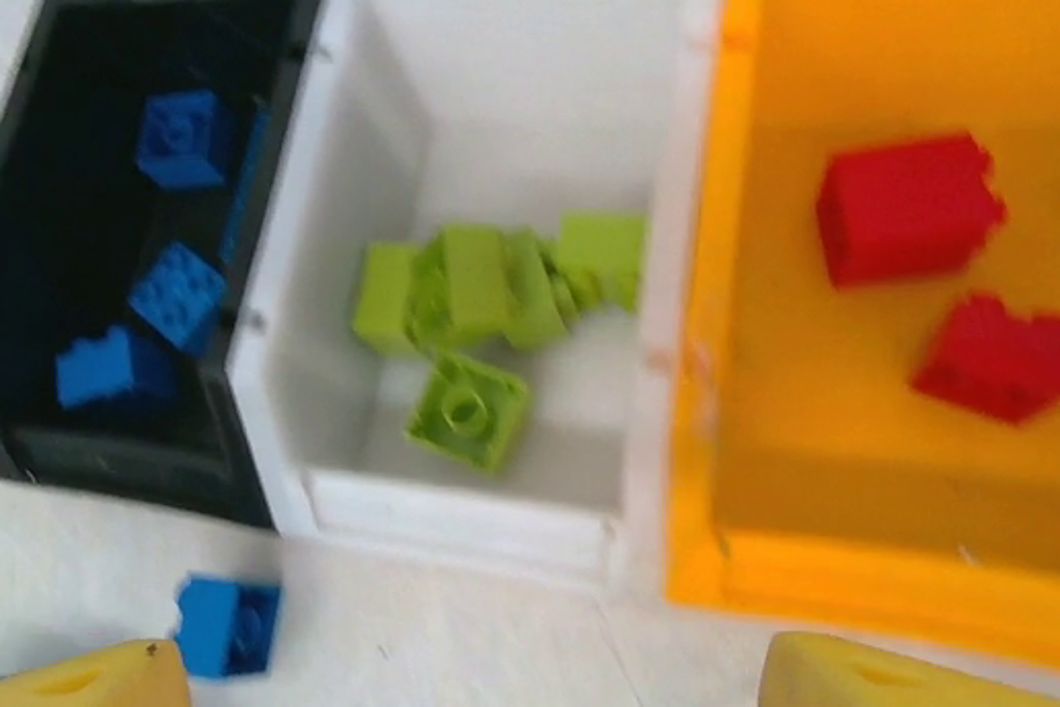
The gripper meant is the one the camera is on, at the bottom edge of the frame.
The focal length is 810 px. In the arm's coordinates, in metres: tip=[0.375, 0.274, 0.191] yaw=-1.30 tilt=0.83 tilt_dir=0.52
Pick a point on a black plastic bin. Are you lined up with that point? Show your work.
Black plastic bin: at (17, 249)
Spot straight below the gripper: (616, 665)
Error right in the image ≈ -0.199 m
Error up in the image ≈ 0.142 m
Image right, in the arm's axes = (cos(yaw), sin(yaw)) = (cos(-1.30), sin(-1.30)) = (0.267, -0.964)
Image up, in the arm's axes = (-sin(yaw), cos(yaw)) = (0.964, 0.267)
Move = error right × image right + error up × image up = -0.199 × (0.267, -0.964) + 0.142 × (0.964, 0.267) = (0.084, 0.230) m
Goal = tip + move = (0.375, 0.274) + (0.084, 0.230) = (0.459, 0.504) m
Length of the move = √(0.084² + 0.230²) = 0.245 m
Lined up (within 0.02 m)? 0.245 ≥ 0.02, so no
